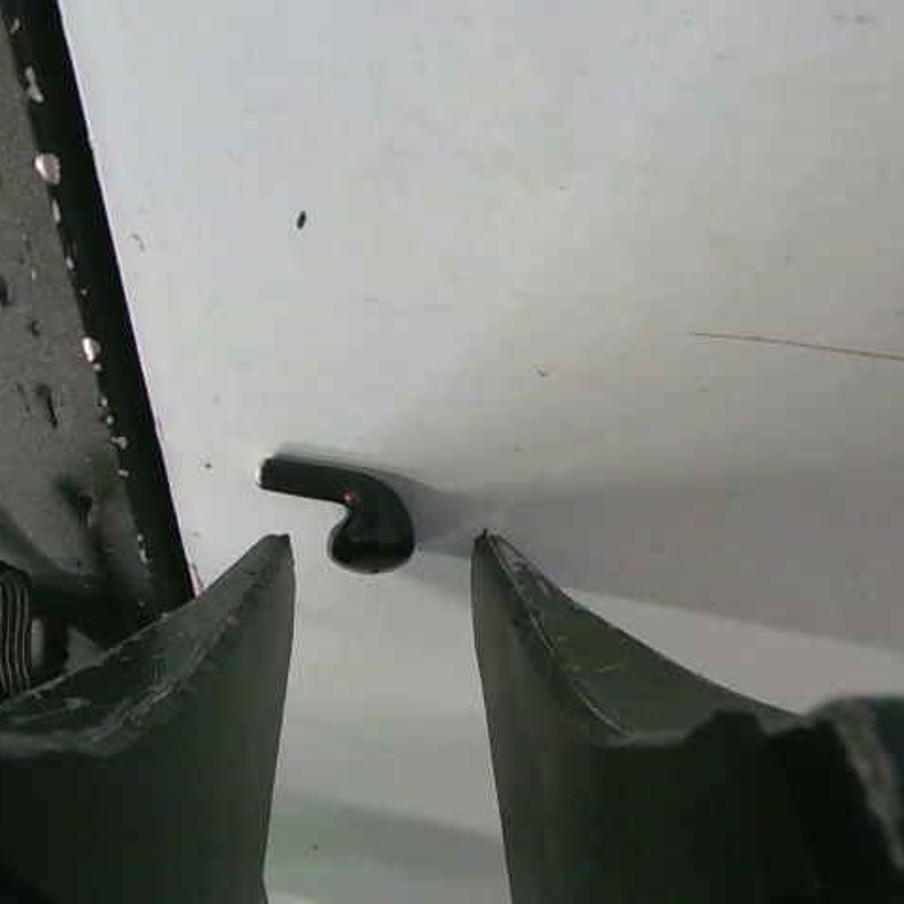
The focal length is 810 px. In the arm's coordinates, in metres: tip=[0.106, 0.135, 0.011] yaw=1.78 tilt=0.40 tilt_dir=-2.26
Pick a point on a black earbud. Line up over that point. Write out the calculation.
Black earbud: pixel (370, 537)
Spot straight below the gripper: (382, 549)
Offset right in the image ≈ -0.001 m
Offset up in the image ≈ 0.003 m
Image right, in the arm's axes = (cos(yaw), sin(yaw)) = (cos(1.78), sin(1.78)) = (-0.208, 0.978)
Image up, in the arm's axes = (-sin(yaw), cos(yaw)) = (-0.978, -0.208)
Move = offset right × image right + offset up × image up = -0.001 × (-0.208, 0.978) + 0.003 × (-0.978, -0.208) = (-0.003, -0.002) m
Target = tip + move = (0.106, 0.135) + (-0.003, -0.002) = (0.103, 0.133) m
Distance to move = √((-0.003)² + (-0.002)²) = 0.004 m
Already lined up (within 0.02 m)? 0.004 < 0.02, so yes
